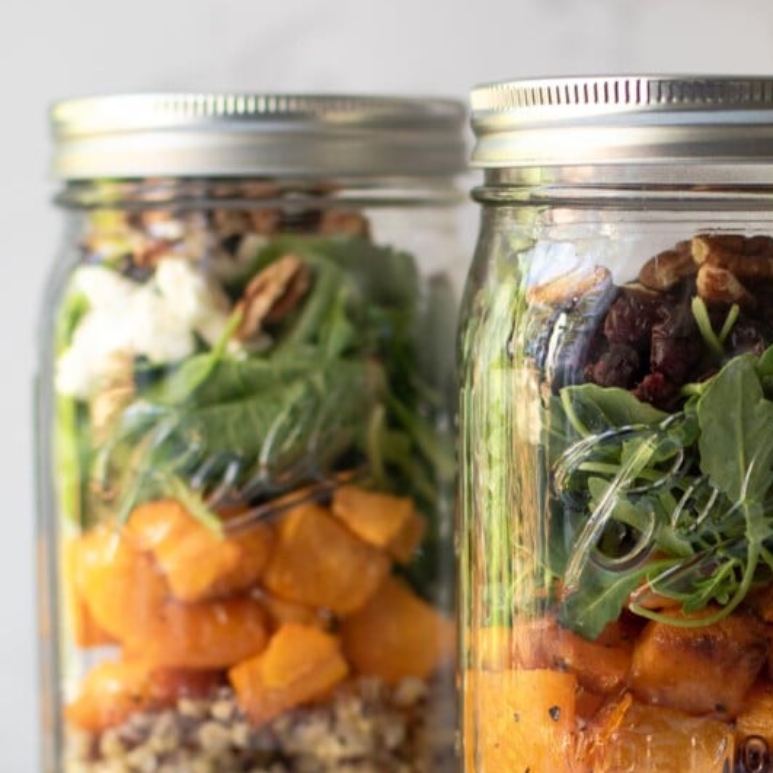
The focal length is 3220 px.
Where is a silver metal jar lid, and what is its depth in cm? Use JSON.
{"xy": [702, 120], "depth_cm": 61.0}
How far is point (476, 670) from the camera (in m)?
0.653
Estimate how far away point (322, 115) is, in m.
0.686
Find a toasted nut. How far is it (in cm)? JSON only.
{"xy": [759, 256], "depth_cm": 61.9}
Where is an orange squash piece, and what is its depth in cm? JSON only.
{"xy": [200, 550], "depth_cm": 68.2}
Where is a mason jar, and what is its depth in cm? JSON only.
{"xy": [699, 534], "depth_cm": 61.4}
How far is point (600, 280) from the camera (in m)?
0.626
